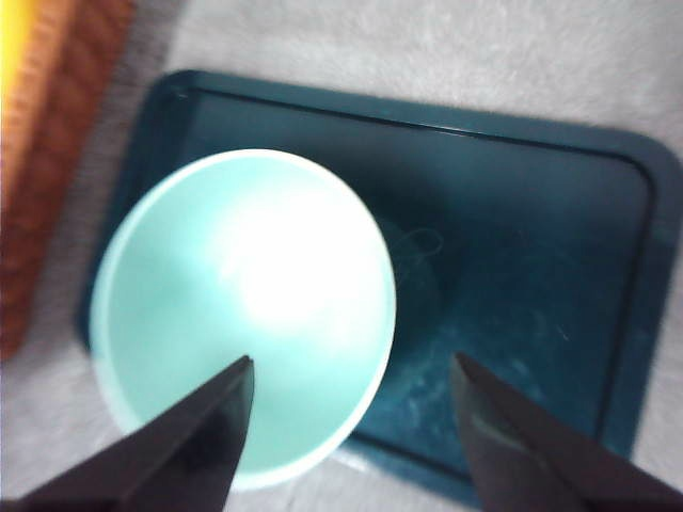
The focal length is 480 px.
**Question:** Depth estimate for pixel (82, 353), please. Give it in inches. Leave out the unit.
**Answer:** 10.5

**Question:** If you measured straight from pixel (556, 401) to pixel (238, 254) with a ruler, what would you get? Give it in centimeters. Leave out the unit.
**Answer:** 15.6

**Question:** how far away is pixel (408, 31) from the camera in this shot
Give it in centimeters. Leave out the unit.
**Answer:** 23.9

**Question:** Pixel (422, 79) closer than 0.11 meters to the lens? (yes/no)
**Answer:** No.

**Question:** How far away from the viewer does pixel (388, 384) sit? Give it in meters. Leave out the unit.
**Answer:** 0.216

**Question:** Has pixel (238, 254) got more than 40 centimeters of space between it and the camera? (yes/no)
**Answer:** No.

